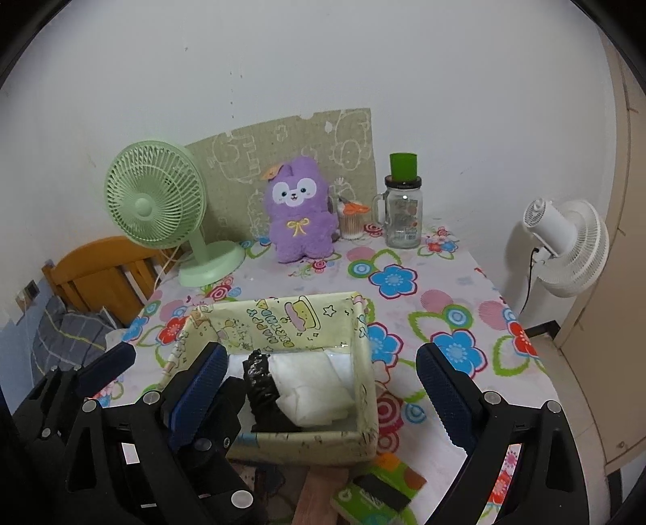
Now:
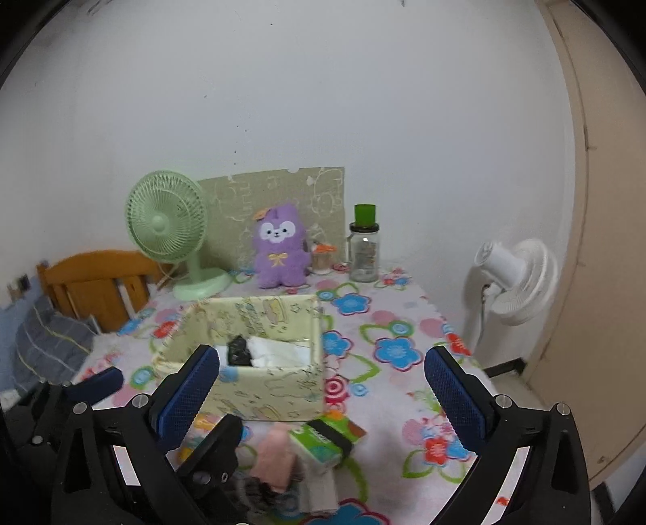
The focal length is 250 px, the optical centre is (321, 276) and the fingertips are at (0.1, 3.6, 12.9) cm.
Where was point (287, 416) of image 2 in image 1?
[328, 463]
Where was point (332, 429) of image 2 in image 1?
[387, 485]
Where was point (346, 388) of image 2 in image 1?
[398, 412]
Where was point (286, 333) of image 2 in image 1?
[319, 341]
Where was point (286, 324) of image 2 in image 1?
[318, 330]
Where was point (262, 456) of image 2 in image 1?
[301, 512]
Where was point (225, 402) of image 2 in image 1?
[250, 457]
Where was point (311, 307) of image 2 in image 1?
[351, 309]
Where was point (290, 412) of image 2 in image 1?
[332, 461]
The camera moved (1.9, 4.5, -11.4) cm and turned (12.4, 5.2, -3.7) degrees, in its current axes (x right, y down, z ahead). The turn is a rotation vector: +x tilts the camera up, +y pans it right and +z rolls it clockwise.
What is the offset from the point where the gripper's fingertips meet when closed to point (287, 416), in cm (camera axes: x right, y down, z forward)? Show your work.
In image 1: (328, 463)
Lens distortion: too large to triangulate
Estimated depth: about 25.3 cm
Right of the camera: about -3.9 cm
Down from the camera: about 16.1 cm
From the fingertips = (right, down, depth) - fingertips = (-3.9, 16.1, 25.3) - (0.1, 3.6, 12.9) = (-4.0, 12.5, 12.4) cm
Would closing now pinch that exact spot? no
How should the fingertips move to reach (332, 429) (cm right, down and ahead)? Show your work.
In image 1: (387, 485)
Lens distortion: too large to triangulate
Estimated depth: about 22.3 cm
Right of the camera: about 1.2 cm
Down from the camera: about 15.8 cm
From the fingertips = (right, down, depth) - fingertips = (1.2, 15.8, 22.3) - (0.1, 3.6, 12.9) = (1.1, 12.2, 9.4) cm
Would closing now pinch that exact spot? no
